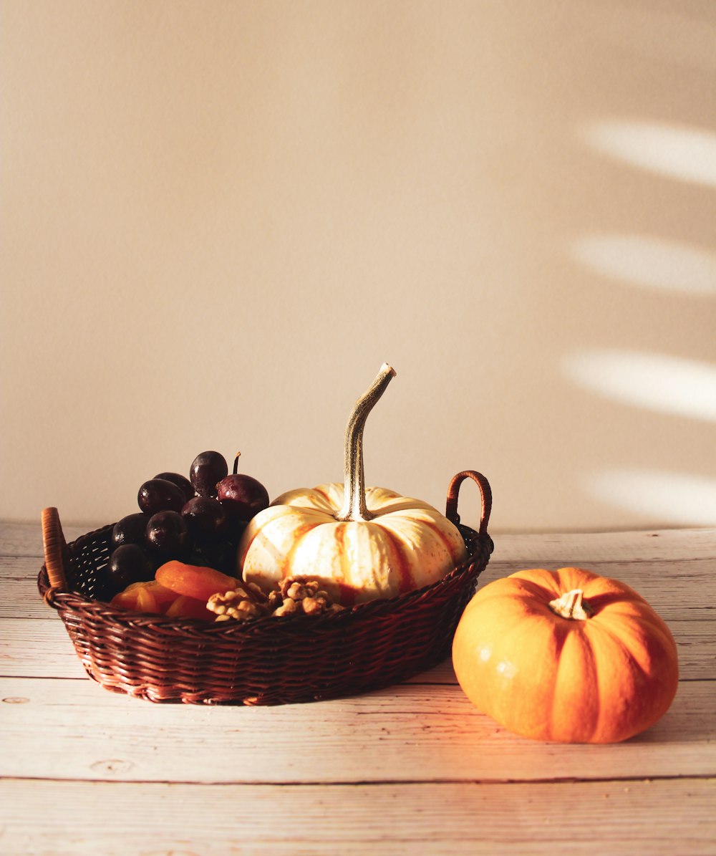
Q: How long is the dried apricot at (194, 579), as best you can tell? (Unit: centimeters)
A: 3 centimetres.
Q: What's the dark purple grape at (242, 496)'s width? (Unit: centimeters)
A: 2 centimetres.
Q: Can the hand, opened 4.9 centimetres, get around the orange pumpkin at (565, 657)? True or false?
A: False.
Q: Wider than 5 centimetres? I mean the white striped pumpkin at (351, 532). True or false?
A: True.
